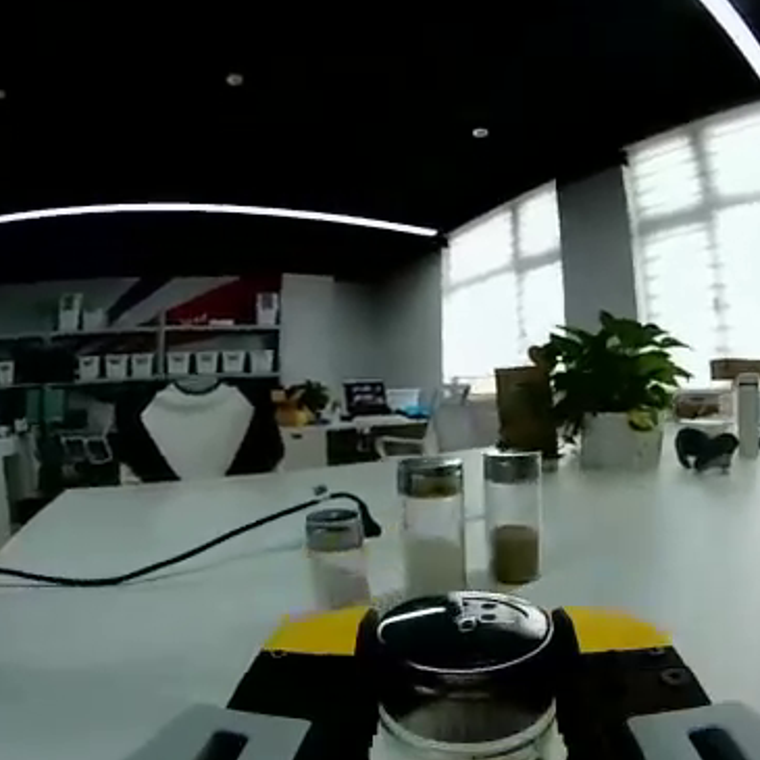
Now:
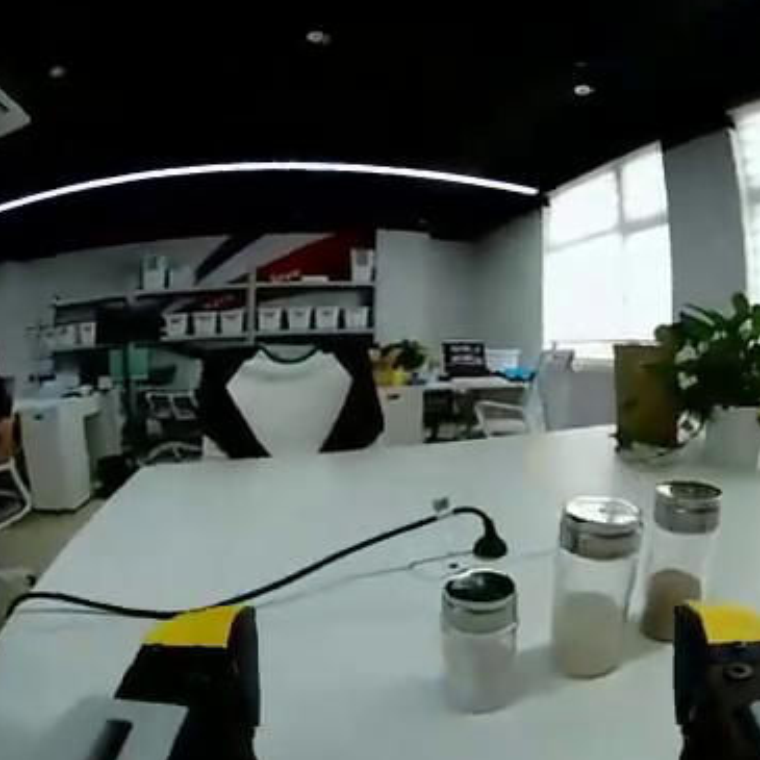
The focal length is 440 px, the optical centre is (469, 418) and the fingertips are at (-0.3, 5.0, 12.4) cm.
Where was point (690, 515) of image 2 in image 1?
[511, 465]
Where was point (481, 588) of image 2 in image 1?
[333, 518]
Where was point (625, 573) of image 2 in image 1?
[456, 512]
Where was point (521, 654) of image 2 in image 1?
[377, 596]
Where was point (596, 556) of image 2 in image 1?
[425, 494]
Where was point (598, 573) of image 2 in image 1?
[435, 516]
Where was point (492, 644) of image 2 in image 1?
[344, 570]
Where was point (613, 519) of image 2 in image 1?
[439, 466]
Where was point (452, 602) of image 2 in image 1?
[310, 526]
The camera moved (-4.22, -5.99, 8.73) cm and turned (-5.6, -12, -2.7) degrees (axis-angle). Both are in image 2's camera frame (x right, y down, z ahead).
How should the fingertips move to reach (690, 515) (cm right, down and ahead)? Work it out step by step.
Same point in image 1: (511, 465)
Lens distortion: too large to triangulate
Depth ~ 27.8 cm
Right of the camera ~ 15.6 cm
Down from the camera ~ 6.8 cm
Offset = (right, down, depth) - fingertips = (15.6, 6.8, 27.8) - (-0.3, 5.0, 12.4) = (15.9, 1.8, 15.4) cm
Between the fingers? no
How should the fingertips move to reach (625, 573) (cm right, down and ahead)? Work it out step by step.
Same point in image 1: (456, 512)
Lens distortion: too large to triangulate
Depth ~ 25.3 cm
Right of the camera ~ 9.8 cm
Down from the camera ~ 9.8 cm
Offset = (right, down, depth) - fingertips = (9.8, 9.8, 25.3) - (-0.3, 5.0, 12.4) = (10.1, 4.8, 12.9) cm
Between the fingers? no
